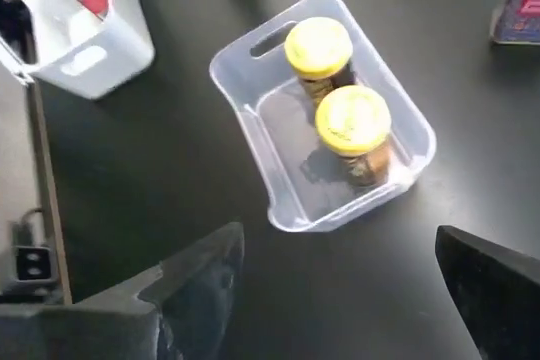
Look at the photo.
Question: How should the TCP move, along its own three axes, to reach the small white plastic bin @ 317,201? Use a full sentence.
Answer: Using the gripper's own axes, the move from the fingertips to the small white plastic bin @ 317,201 is 4 mm to the left, 79 mm down and 208 mm forward.

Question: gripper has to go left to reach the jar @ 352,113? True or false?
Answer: False

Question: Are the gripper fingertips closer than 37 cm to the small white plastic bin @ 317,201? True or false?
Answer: True

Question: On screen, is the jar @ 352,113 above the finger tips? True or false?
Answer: True.

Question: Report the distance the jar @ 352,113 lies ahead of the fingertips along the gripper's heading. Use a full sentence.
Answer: Along where the gripper points, the separation between its tips and the jar @ 352,113 is 129 mm.

